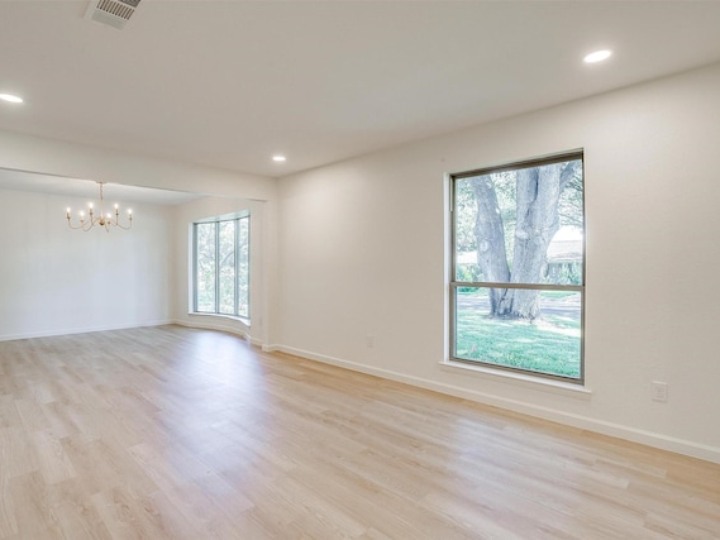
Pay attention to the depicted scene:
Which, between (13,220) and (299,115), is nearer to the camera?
(299,115)

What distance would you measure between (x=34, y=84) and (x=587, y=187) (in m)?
4.07

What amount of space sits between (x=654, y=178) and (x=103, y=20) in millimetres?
3512

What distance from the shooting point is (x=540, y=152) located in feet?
10.3

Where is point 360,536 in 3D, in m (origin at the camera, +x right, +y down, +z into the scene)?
(0.00, 1.23, 1.74)

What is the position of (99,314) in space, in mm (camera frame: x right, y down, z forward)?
(-5136, 871, 7218)

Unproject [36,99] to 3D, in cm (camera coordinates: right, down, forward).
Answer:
(-245, -129, 276)

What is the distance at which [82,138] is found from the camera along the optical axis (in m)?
3.60

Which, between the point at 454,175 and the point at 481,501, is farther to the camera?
the point at 454,175

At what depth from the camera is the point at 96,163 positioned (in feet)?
12.7

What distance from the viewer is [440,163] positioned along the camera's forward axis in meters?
3.73

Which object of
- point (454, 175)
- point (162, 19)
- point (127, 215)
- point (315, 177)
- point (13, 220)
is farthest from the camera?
point (127, 215)

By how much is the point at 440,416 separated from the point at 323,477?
1.28 metres

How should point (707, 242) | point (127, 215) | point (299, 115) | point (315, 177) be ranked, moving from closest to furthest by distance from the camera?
point (707, 242) < point (299, 115) < point (315, 177) < point (127, 215)

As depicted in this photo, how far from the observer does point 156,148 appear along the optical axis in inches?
157

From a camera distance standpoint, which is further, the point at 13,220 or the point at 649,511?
the point at 13,220

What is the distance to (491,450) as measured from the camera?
102 inches

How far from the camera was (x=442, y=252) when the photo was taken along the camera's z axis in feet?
12.2

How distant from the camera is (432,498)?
2.04 m

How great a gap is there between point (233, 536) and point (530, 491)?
1.58 metres

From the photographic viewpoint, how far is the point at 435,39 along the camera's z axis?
214cm

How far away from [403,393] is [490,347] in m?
0.95

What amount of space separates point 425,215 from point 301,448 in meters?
2.43
